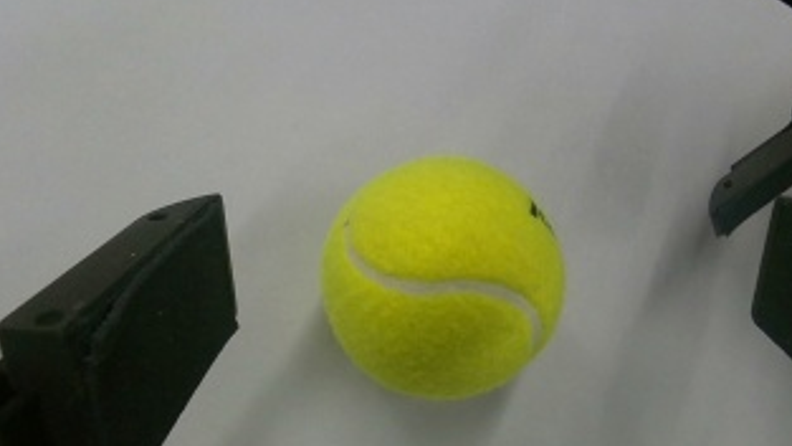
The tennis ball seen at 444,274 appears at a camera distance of 12.3 centimetres.
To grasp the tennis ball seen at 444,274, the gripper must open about 6.1 centimetres.
